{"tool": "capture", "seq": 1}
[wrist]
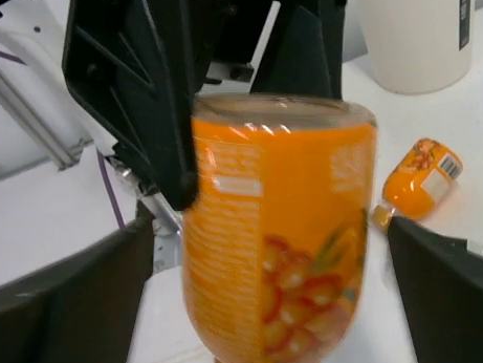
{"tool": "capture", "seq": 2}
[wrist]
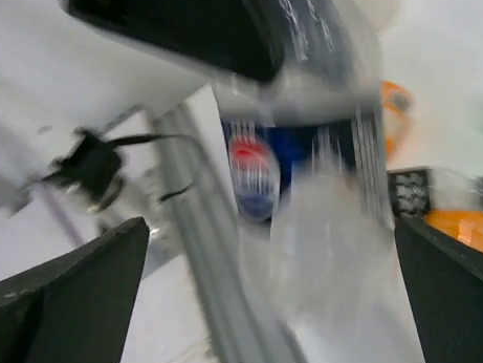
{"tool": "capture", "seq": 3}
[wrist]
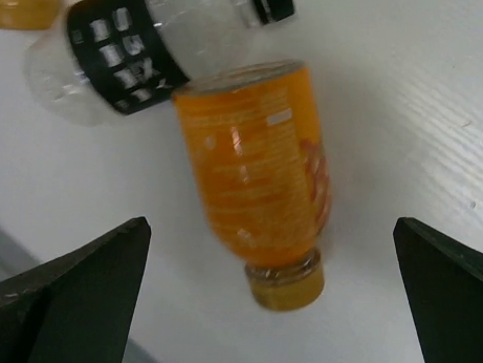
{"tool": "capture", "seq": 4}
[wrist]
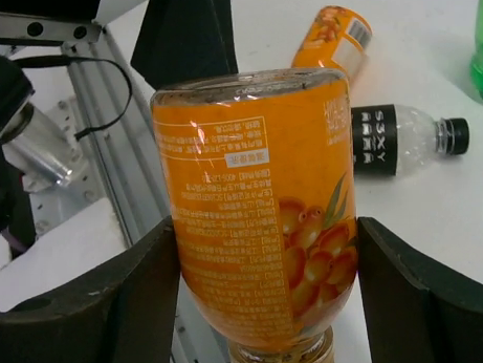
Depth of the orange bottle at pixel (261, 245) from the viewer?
I'd estimate 4.5 inches.

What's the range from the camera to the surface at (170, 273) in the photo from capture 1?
Approximately 22.5 inches.

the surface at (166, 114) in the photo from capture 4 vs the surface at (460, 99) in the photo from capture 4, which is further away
Farther: the surface at (460, 99) in the photo from capture 4

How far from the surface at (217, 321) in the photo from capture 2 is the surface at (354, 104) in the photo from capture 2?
Approximately 14.5 inches.

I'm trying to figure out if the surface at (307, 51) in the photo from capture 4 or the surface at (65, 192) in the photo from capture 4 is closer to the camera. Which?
The surface at (307, 51) in the photo from capture 4 sits closer.

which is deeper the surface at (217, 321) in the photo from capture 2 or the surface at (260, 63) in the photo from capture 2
I'd go with the surface at (217, 321) in the photo from capture 2.

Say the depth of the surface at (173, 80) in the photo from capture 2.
35.0 inches.

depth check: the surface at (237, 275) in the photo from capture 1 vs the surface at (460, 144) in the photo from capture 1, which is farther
The surface at (460, 144) in the photo from capture 1 is the farther one.

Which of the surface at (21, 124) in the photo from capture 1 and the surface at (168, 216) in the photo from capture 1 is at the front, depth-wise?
The surface at (168, 216) in the photo from capture 1 is closer.

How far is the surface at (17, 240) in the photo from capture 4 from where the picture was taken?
About 18.6 inches.

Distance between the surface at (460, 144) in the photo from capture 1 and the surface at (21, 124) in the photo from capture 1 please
Around 31.2 inches.

